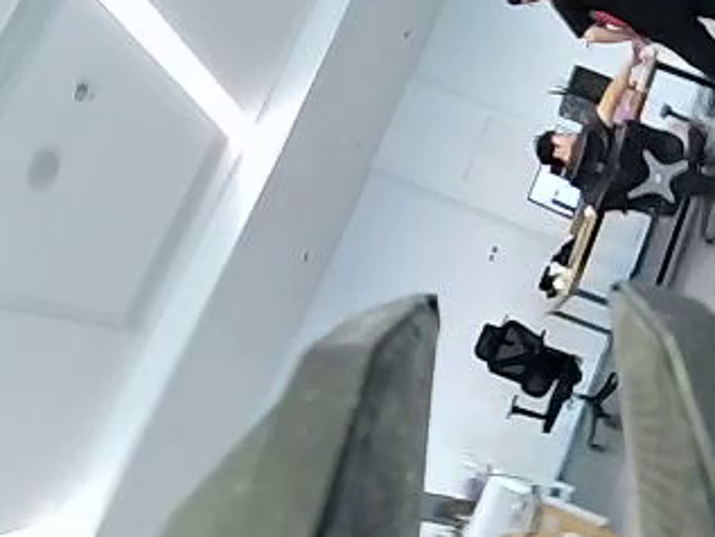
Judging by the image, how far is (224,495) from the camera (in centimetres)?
6.3

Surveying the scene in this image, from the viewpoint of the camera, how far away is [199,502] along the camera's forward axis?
6.5 cm

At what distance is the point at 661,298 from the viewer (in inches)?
3.10

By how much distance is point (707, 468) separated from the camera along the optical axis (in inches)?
2.21

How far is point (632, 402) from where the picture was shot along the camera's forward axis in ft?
0.25

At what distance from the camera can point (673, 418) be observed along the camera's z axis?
63 millimetres

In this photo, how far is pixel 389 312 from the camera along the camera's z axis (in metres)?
0.08
